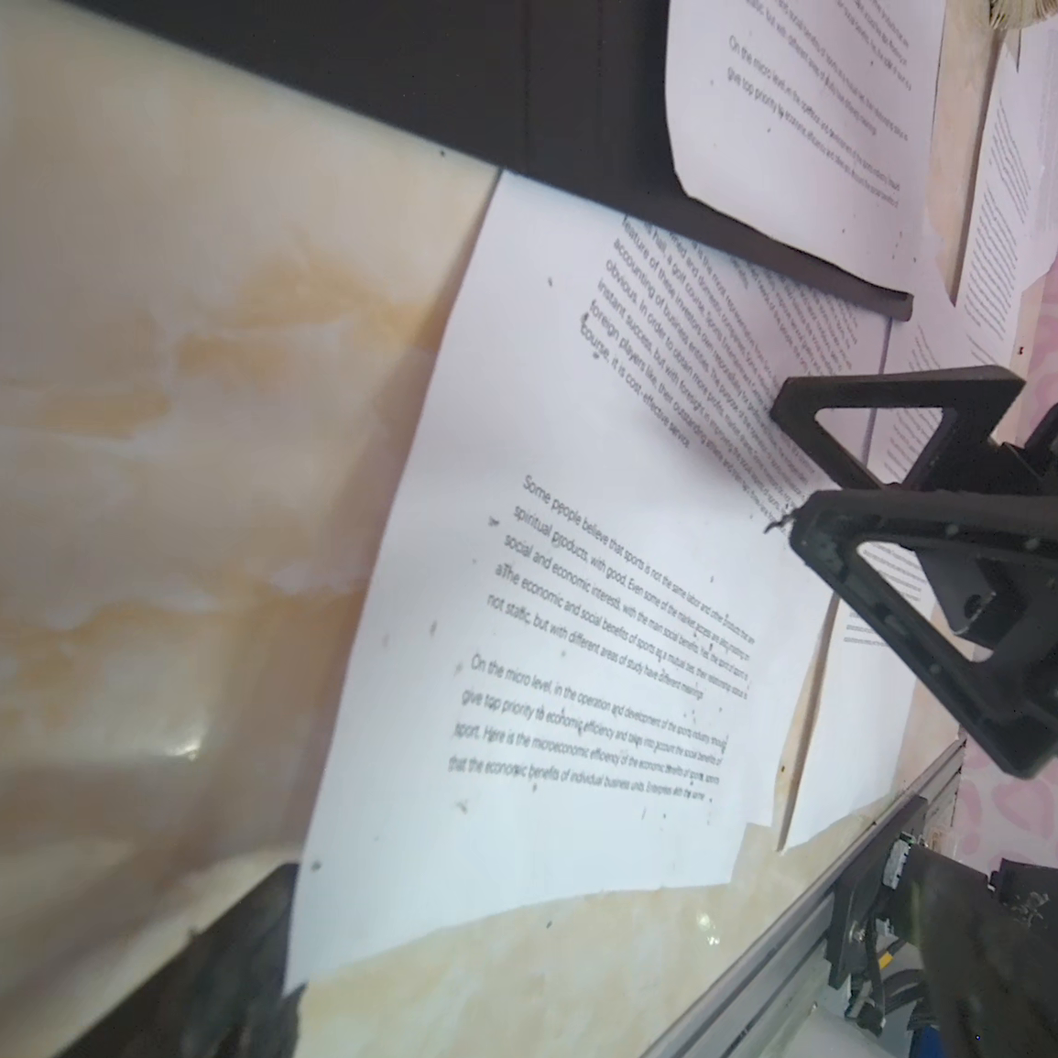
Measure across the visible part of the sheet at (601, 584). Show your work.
Physical size ≈ 17.3 cm
Opposite edges: (512, 906), (696, 246)
Size in the image = √((696 - 512)² + (906 - 246)²) = 685 px
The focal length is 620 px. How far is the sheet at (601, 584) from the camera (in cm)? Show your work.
Distance = focal length × physical size / size in the image = 620 × 17.3 / 685 = 15.7 cm
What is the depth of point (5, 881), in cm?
8.2
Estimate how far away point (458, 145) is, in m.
0.111
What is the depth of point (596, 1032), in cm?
20.0
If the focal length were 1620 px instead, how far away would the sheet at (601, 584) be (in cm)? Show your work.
Distance = focal length × physical size / size in the image = 1620 × 17.3 / 685 = 40.9 cm
